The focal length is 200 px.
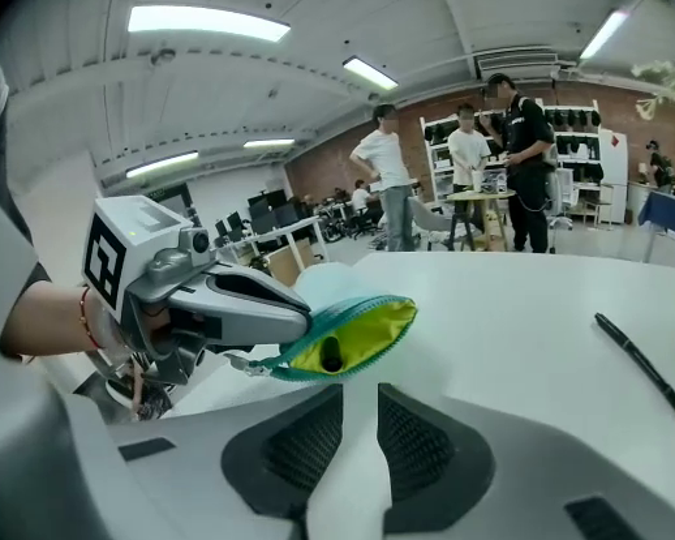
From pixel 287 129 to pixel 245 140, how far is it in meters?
1.114

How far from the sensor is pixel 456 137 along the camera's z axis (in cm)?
170.0

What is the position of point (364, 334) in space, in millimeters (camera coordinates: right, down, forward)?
(23, 58, 170)

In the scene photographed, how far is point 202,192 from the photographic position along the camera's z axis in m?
4.541

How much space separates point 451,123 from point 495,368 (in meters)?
3.972

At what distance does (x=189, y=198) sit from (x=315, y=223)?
3876mm

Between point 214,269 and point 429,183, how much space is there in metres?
4.526

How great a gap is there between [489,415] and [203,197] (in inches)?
238.69

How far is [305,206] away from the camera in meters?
3.037

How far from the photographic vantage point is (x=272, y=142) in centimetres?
388.8

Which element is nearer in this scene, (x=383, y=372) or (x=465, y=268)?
(x=383, y=372)

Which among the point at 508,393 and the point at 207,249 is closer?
the point at 508,393

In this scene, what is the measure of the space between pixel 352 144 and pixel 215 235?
411.1 centimetres

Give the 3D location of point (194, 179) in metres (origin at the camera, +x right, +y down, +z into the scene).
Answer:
(-3.652, -2.344, 4.370)

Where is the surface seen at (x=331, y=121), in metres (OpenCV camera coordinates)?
(-0.220, -3.668, 4.369)

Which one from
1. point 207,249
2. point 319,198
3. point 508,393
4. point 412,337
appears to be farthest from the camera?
point 319,198

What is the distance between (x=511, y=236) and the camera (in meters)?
1.975

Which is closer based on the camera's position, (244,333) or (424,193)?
(244,333)

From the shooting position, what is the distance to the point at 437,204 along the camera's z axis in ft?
10.997

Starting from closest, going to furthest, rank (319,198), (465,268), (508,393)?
(508,393), (465,268), (319,198)

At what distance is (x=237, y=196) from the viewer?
5145 mm

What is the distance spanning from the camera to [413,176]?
155.00 inches

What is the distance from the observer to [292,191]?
6.345 meters
